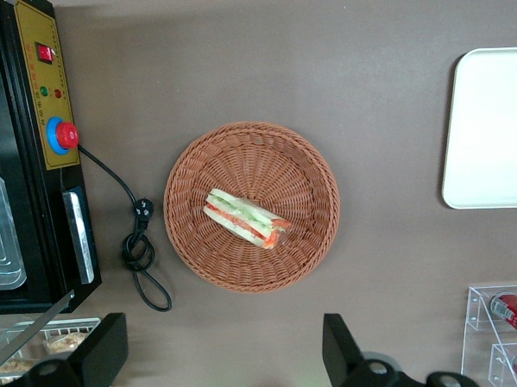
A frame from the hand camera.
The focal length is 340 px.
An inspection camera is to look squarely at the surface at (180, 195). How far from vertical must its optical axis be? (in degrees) About 59°
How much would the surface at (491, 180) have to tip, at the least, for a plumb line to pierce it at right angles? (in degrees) About 1°
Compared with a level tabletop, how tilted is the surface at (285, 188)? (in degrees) About 2°
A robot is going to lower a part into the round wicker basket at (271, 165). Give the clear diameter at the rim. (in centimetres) About 27.3 centimeters
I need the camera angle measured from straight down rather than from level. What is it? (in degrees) About 11°
